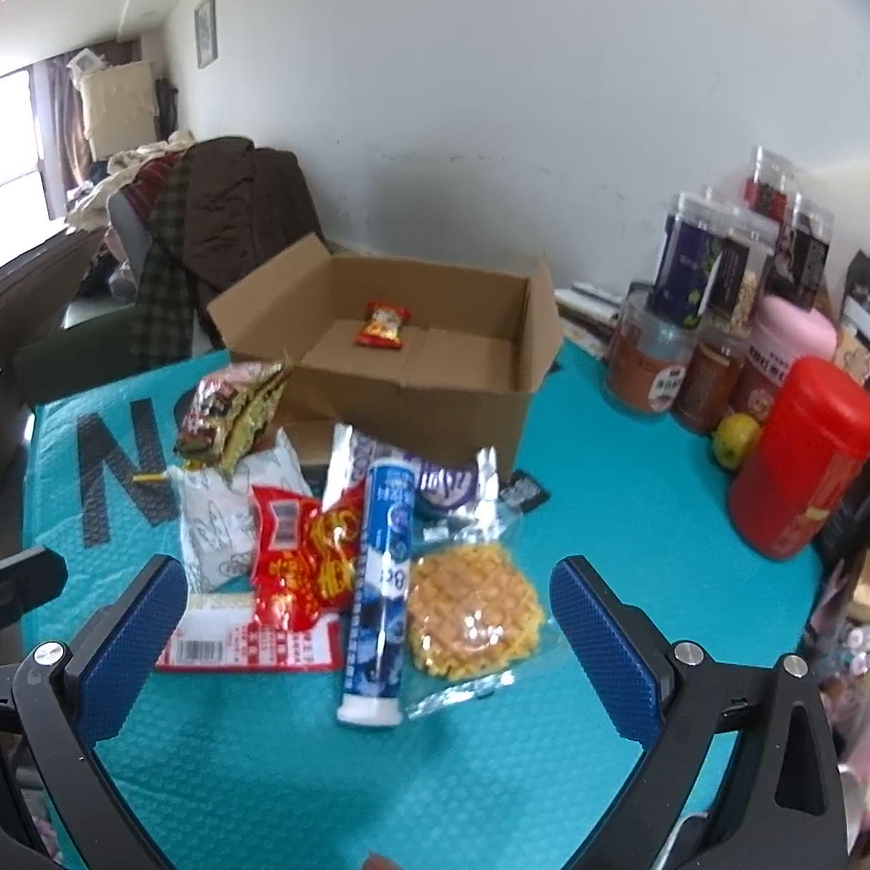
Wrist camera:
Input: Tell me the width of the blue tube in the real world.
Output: About 2.8 centimeters, judging by the image.
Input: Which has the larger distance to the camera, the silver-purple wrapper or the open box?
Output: The open box lies farther out.
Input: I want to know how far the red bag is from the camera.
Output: The camera is 25.9 centimeters from the red bag.
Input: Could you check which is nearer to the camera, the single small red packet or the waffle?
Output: I'd say the waffle.
